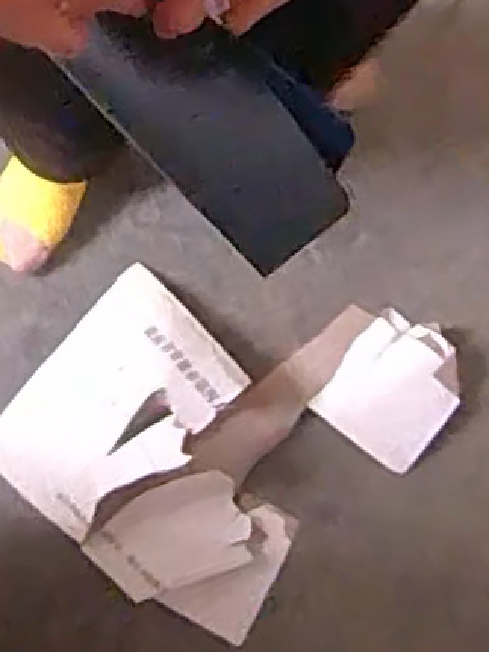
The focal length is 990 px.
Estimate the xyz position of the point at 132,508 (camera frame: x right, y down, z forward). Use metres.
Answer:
(-0.112, 0.179, 1.015)

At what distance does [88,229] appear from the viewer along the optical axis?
108.3 cm

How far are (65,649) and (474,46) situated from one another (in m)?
0.782

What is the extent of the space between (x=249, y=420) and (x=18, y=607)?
0.958 ft

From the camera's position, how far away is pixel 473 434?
1057 millimetres

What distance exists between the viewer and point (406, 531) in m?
1.042

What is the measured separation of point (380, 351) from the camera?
1046 mm

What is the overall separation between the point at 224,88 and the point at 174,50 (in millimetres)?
31

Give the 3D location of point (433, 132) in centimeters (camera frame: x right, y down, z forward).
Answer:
(21.4, -21.8, 109.7)

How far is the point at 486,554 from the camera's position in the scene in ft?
3.428

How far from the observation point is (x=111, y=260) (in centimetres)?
106.6

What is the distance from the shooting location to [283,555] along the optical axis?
40.35 inches

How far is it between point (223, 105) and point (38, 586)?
2.305ft

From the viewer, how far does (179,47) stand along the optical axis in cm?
46.4

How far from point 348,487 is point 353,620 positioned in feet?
0.420

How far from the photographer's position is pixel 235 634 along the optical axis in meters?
1.021

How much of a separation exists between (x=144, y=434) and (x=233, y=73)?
1.821 feet

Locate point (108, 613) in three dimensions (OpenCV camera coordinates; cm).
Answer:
(-13.7, 28.6, 104.1)
